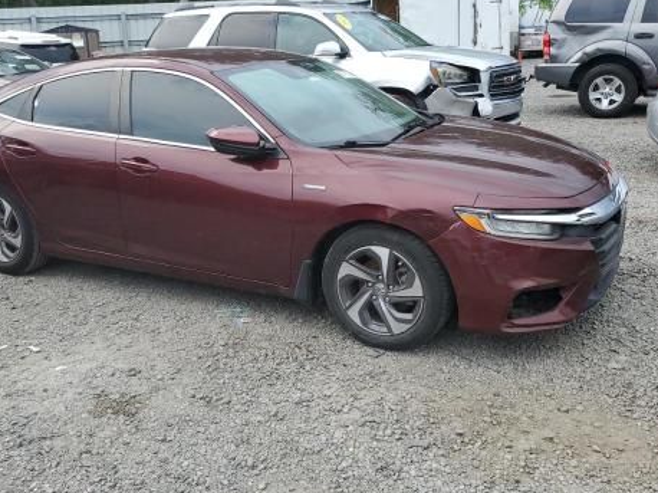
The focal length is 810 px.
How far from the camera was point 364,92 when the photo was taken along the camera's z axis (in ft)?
17.7

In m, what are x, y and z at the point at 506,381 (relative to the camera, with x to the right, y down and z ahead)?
(0.86, 0.66, 3.97)

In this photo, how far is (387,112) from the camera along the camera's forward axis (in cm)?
522

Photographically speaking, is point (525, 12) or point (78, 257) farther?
point (525, 12)

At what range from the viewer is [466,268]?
13.0 feet

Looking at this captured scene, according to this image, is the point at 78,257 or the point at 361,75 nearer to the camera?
the point at 78,257

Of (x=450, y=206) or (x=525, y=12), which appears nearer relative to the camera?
(x=450, y=206)

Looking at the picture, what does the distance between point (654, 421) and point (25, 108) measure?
14.2 feet

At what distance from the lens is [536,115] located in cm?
1237

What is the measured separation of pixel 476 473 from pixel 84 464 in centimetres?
164

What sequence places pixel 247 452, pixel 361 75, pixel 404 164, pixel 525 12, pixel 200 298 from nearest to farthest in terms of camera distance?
pixel 247 452
pixel 404 164
pixel 200 298
pixel 361 75
pixel 525 12

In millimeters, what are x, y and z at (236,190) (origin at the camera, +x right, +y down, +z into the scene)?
(-515, -311, 4504)

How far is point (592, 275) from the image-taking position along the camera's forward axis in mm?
4043

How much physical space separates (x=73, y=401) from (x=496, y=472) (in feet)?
6.68

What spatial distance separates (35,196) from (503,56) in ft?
19.9

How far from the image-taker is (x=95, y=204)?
5050mm

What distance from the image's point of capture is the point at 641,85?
37.2ft

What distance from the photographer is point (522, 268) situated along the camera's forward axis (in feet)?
12.8

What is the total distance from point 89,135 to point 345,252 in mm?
1927

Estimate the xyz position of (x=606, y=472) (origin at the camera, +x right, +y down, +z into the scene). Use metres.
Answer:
(1.10, 0.90, 3.24)

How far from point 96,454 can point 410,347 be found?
1652 mm

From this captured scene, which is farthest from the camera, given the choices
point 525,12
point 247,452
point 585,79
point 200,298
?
point 525,12

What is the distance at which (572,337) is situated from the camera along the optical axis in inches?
173
